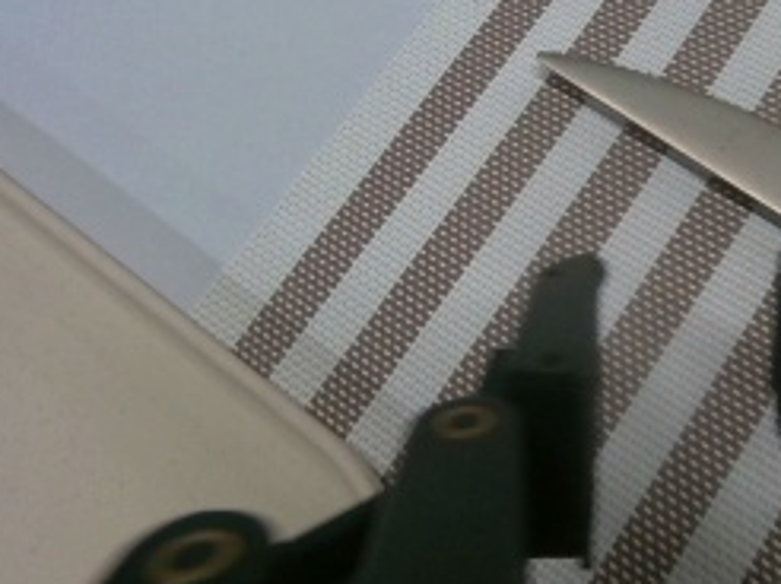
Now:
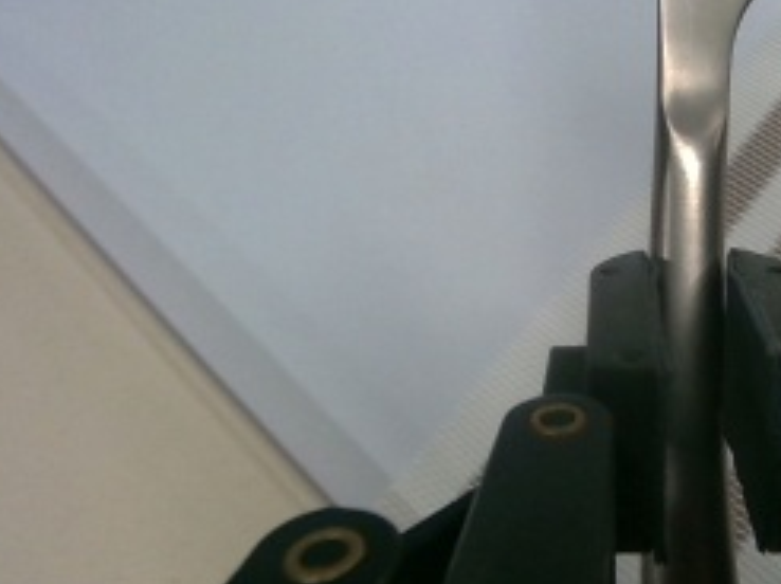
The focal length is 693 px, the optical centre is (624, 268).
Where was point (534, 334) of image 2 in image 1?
[366, 109]
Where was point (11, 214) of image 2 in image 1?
out of view
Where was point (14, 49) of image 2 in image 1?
out of view
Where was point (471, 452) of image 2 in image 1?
[307, 227]
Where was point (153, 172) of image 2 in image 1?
out of view
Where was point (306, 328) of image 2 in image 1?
[126, 133]
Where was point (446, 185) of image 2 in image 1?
out of view
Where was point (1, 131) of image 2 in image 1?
out of view
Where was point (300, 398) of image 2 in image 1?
[122, 201]
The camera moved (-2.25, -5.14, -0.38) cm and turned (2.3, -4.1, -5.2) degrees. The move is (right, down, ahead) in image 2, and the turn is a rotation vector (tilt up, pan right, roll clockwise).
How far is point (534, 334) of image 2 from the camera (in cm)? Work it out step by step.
Same point in image 1: (366, 109)
Lens distortion: small
Corrected for the turn = (366, 109) rotated by (-2.3, 4.1, 5.2) degrees = (437, 122)
Parallax in y = 122 - 334 = -212 px
Pixels from centre = 122 - 268 = -146 px
Depth = (focal length * move down - pixels from centre * move ahead) / parallax = (693 * (-5.14) - (-146) * (-0.38)) / (-212) = (-3562.02 - 55.48) / (-212) = -3617.5 / (-212) = 17.1 cm
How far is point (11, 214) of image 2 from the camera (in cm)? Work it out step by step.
Same point in image 1: out of view, so can't triangulate
Depth ≈ 20.3 cm
